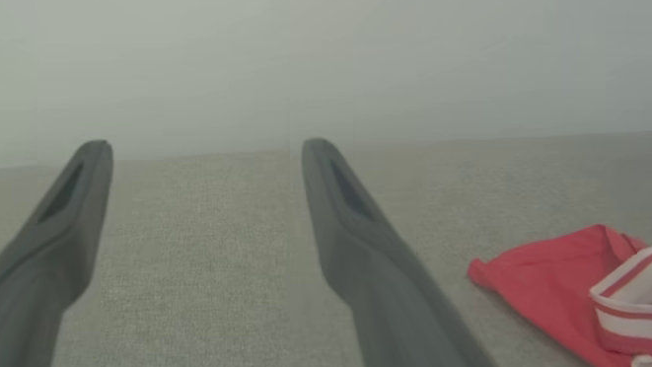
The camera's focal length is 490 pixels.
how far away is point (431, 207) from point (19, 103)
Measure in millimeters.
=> 557 mm
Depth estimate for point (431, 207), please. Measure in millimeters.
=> 409 mm
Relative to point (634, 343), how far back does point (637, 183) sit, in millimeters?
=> 172 mm
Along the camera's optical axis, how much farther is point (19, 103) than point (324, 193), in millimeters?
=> 508 mm
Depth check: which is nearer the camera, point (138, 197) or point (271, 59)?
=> point (138, 197)
